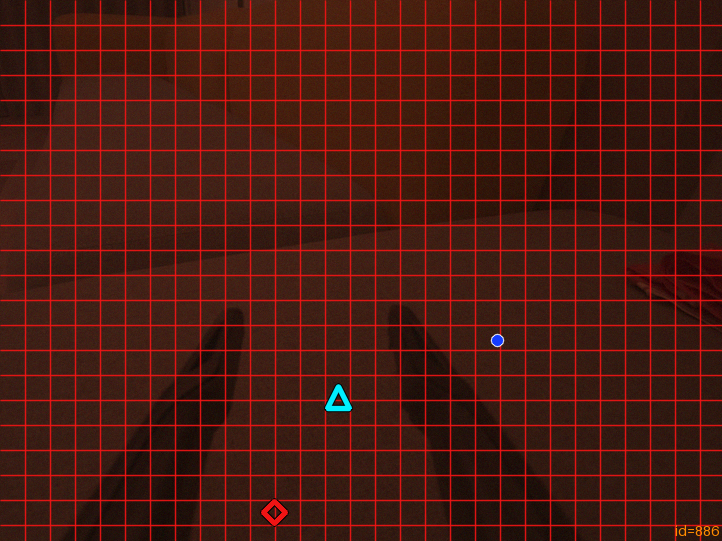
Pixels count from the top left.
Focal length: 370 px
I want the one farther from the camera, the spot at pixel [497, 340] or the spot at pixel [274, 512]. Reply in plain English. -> The spot at pixel [497, 340] is further.
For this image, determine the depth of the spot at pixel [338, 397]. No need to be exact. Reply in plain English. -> That's 20 cm.
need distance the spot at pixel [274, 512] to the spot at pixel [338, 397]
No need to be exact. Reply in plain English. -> Roughly 7 cm in a straight line.
